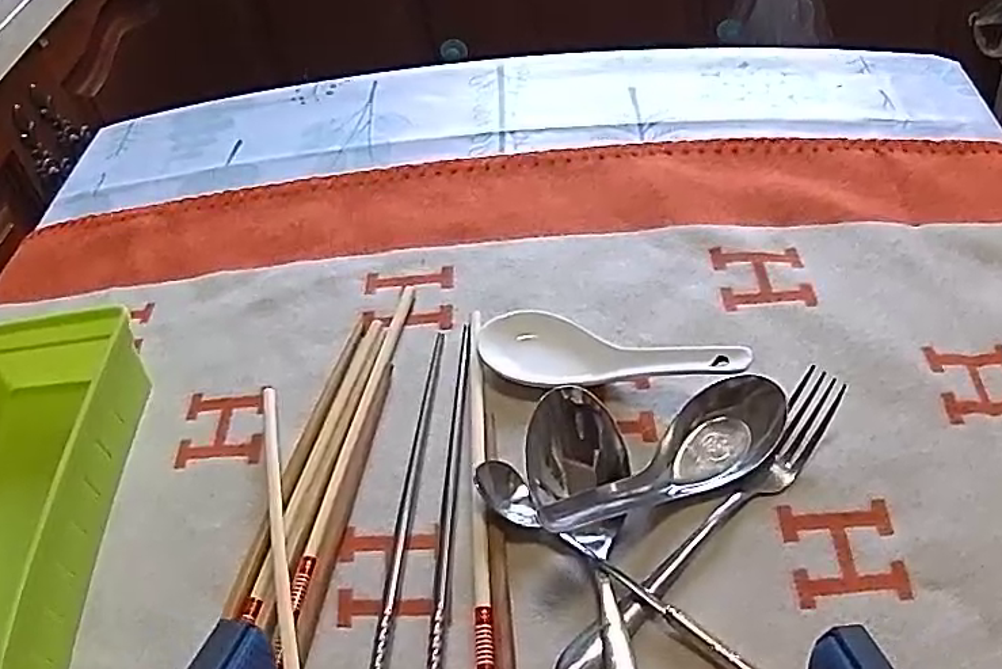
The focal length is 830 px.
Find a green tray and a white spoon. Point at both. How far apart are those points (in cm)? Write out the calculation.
Green tray: at (8, 479), depth ≈ 36.6 cm
White spoon: at (543, 350), depth ≈ 36.8 cm
Gap across the image ≈ 28.2 cm
Depth gap = 36.8 − 36.6 = 0.2 cm
Straight-line distance = √(gap across the image² + depth gap²) = √(28.2² + 0.2²) = 28.2 cm
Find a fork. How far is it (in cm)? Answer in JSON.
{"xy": [814, 399], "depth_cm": 33.7}
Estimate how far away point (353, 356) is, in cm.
38.8
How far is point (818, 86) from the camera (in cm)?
49.6
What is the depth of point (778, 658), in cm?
28.0
